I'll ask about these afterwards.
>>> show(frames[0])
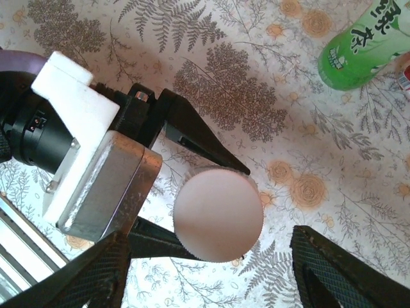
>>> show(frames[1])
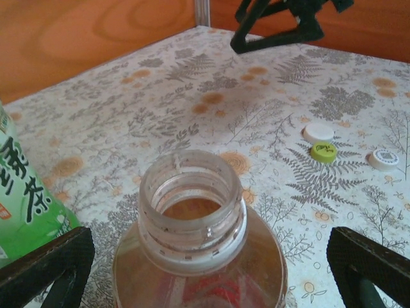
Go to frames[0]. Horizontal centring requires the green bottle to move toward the left.
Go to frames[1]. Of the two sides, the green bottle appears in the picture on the left.
